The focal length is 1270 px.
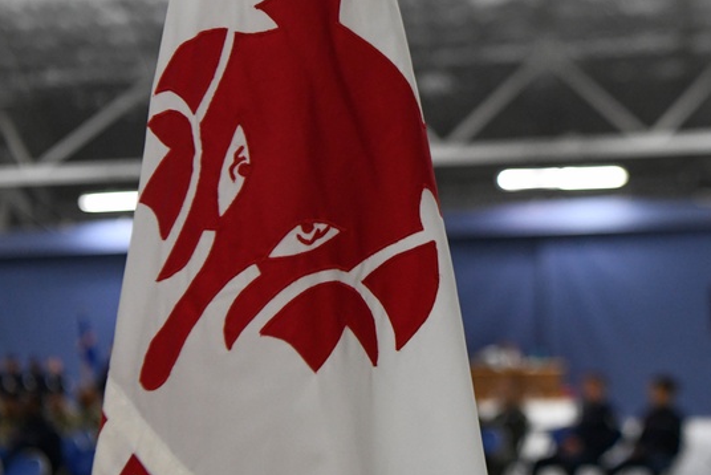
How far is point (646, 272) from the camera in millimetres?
18393

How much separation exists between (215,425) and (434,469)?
28cm

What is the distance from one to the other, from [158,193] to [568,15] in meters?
14.7

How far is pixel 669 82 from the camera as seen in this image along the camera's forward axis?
17.1 m

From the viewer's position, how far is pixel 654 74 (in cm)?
1693

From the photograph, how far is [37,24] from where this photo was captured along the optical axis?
16.0 metres

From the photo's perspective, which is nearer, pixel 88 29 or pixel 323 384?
pixel 323 384

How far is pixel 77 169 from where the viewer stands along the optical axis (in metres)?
16.7

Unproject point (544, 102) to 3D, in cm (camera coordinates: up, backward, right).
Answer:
(187, -1761, 262)

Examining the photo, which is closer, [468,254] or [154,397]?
[154,397]

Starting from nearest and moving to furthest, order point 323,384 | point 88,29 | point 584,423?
point 323,384, point 584,423, point 88,29

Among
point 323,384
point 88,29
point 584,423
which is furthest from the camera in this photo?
point 88,29

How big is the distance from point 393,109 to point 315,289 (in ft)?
0.87

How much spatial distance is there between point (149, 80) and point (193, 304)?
15.4 meters

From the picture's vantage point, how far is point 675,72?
16847 millimetres

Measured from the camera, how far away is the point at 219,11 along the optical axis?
168 centimetres

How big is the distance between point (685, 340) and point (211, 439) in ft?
57.7

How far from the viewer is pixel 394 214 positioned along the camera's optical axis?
1.63 m

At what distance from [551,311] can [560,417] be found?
3570mm

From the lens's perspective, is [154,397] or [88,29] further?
[88,29]

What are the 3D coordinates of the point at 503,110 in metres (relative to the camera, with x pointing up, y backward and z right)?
(1.78, -17.86, 2.08)

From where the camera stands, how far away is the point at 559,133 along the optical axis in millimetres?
17988

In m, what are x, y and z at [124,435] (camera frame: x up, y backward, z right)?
(-0.25, -1.63, -0.30)
